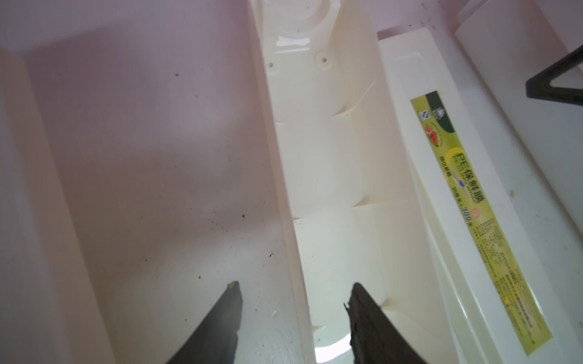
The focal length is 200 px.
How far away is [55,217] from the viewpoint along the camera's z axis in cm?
15.8

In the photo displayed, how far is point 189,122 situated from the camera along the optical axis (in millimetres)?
183

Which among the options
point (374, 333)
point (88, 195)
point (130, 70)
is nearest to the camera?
point (374, 333)

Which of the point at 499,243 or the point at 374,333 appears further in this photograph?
the point at 499,243

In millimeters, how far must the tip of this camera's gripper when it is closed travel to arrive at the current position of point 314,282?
88

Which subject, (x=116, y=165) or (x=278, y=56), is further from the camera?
(x=278, y=56)

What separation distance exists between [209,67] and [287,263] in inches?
7.22

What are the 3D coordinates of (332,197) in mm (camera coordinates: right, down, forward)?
(37, 16, 187)

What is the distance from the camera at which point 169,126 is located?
18.0cm

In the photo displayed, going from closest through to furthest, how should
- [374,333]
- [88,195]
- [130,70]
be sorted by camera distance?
[374,333]
[88,195]
[130,70]

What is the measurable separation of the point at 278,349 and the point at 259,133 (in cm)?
17.1

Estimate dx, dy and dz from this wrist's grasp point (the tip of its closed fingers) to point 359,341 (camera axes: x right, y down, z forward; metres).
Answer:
(0.027, 0.011, -0.013)

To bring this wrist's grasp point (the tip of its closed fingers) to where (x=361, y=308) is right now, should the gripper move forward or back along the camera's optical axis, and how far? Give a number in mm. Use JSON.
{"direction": "back", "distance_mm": 17}

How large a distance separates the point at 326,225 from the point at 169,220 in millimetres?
133

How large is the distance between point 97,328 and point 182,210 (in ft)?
0.319

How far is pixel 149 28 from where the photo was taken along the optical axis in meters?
0.193

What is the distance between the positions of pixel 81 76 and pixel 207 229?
0.168 metres

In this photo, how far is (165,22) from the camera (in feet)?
0.642

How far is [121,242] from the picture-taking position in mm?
162

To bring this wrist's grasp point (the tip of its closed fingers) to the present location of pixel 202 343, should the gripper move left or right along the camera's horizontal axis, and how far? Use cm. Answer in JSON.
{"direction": "left", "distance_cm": 2.8}

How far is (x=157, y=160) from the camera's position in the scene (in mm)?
174

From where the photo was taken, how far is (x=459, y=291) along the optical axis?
166mm

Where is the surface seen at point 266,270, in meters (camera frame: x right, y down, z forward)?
(-0.022, 0.073, 0.172)

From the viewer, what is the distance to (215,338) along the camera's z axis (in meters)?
0.066

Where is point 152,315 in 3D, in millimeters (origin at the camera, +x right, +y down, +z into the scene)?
(-108, 99, 157)

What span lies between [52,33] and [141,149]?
0.129 m

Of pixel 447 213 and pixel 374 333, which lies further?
pixel 447 213
